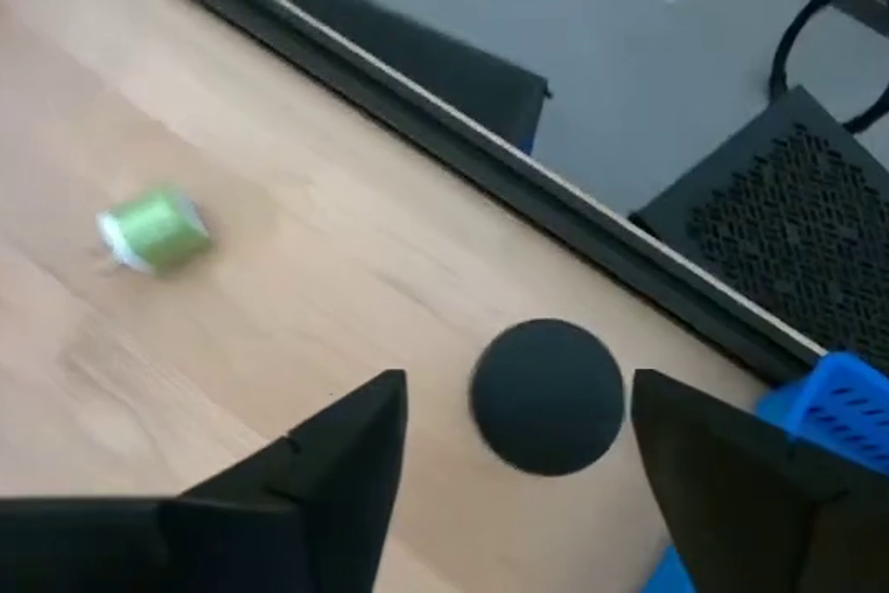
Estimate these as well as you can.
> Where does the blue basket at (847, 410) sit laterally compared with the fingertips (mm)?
Roughly 151 mm right for the blue basket at (847, 410).
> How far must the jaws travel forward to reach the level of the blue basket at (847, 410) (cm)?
9.8 cm along the approach axis.
